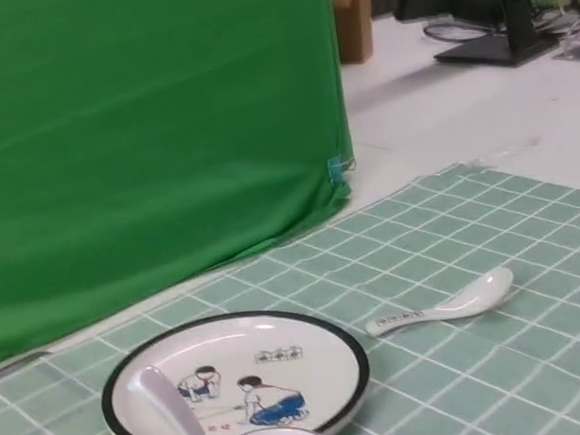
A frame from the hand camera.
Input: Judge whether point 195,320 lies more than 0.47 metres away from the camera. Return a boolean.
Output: True
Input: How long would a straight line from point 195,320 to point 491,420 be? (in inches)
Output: That's roughly 10.0 inches.
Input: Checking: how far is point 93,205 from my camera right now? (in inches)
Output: 29.6 inches from the camera.
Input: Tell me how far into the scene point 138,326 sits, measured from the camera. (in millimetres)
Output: Close to 751 millimetres.
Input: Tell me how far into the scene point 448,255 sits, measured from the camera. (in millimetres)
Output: Its depth is about 831 millimetres.
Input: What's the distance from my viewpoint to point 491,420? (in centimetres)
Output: The camera is 58.5 centimetres from point 491,420.
